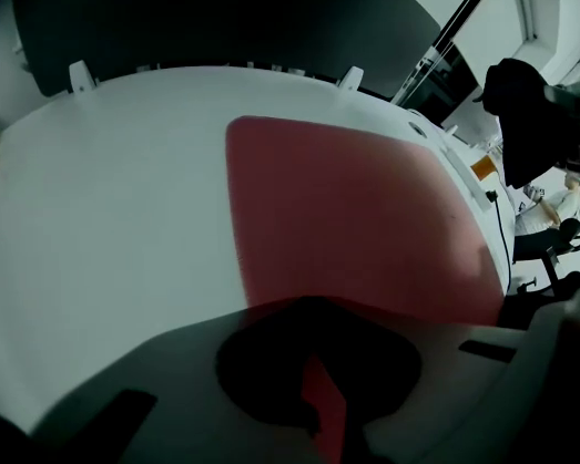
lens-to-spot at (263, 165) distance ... 149 mm
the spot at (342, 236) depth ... 139 mm
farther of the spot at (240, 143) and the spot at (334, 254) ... The spot at (240, 143)
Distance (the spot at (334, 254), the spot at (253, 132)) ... 151 mm
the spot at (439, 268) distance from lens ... 151 mm
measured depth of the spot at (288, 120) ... 186 mm
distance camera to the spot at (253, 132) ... 163 mm
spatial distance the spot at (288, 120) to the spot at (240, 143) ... 79 mm
